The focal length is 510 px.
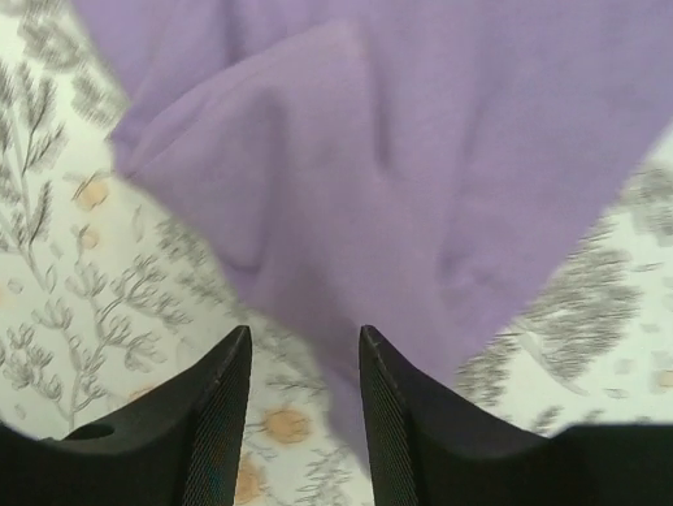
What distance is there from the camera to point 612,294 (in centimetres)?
20.6

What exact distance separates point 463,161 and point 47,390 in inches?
8.10

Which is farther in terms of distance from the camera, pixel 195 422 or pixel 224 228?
pixel 224 228

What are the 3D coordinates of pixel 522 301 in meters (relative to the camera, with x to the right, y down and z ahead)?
(0.074, 0.019, 0.207)

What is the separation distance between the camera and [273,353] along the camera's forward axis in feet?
0.707

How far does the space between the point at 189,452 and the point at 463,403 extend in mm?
48

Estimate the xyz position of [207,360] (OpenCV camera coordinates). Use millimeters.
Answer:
(-29, 24, 113)

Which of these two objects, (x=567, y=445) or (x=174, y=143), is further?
(x=174, y=143)

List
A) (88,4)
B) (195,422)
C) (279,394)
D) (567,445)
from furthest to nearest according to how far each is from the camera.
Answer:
(279,394) > (88,4) > (195,422) > (567,445)

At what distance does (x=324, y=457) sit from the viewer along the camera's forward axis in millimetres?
226

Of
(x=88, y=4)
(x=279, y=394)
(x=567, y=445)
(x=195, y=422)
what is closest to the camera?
(x=567, y=445)

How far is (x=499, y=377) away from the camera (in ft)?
0.706

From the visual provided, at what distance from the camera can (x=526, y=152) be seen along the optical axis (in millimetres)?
194

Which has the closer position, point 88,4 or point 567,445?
point 567,445

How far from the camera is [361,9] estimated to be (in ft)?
0.602

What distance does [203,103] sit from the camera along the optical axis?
0.513ft

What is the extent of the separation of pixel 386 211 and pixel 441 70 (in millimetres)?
54

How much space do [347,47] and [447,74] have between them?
0.135 feet

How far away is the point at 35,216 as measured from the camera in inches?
8.04

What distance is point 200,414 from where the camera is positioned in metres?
0.082

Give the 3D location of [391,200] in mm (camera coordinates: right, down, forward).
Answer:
(20, -19, 186)

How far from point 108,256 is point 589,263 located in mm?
193

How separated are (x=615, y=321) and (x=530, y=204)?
0.198 ft
